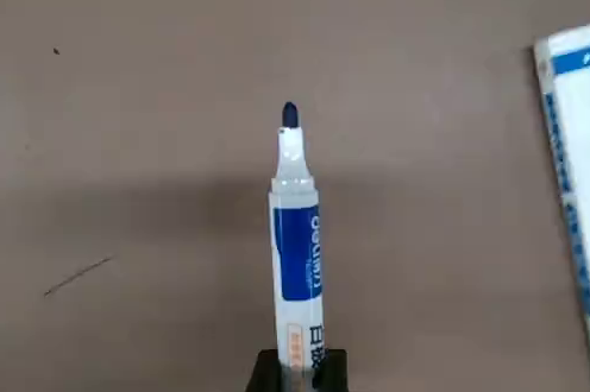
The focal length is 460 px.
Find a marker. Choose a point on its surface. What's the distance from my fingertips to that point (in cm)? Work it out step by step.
Where the fingertips would meet: pixel (305, 370), depth ≈ 15.6 cm
Marker: pixel (294, 197), depth ≈ 12.3 cm
Forward = object depth − fingertip depth = 12.3 − 15.6 = -3.3 cm
Right of the fingertips ≈ -0.1 cm
Down from the fingertips ≈ -5.8 cm
Total distance = √(forward² + right² + down²) = √((-3.3)² + (-0.1)² + (-5.8)²) = 6.7 cm
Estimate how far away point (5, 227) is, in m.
0.234
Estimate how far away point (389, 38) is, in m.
0.220
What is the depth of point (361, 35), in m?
0.220
